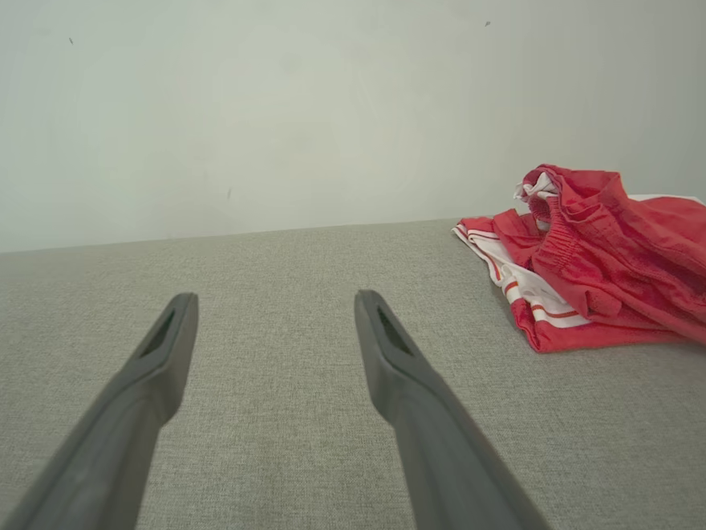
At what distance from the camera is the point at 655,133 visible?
0.66 metres

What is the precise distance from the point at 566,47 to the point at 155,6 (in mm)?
565

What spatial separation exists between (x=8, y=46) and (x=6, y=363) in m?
0.53

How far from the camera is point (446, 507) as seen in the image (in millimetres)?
61

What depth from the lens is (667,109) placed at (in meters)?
0.65

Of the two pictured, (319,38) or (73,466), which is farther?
(319,38)

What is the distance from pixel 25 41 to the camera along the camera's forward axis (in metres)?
0.51

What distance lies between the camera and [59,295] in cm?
33.0

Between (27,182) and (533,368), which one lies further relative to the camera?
(27,182)

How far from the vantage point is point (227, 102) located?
0.58 metres

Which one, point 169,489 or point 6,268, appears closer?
point 169,489

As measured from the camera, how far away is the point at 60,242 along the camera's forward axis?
25.18 inches

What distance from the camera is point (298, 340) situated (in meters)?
0.28

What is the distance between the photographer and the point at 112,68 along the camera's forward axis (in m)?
0.54

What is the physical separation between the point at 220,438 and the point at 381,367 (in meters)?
0.16

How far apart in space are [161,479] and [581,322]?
283 mm

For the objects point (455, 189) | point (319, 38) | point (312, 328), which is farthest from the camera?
point (455, 189)

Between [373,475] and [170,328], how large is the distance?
0.493 ft

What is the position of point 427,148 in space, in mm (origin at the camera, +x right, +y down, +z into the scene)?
(110, -178, 639)

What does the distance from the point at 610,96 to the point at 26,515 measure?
769 mm

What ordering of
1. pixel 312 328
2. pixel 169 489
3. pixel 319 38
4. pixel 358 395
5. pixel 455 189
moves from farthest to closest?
pixel 455 189 > pixel 319 38 > pixel 312 328 > pixel 358 395 > pixel 169 489

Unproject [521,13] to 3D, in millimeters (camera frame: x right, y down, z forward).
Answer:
(221, -333, 573)

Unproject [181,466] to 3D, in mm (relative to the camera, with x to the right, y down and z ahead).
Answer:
(-91, 108, 191)
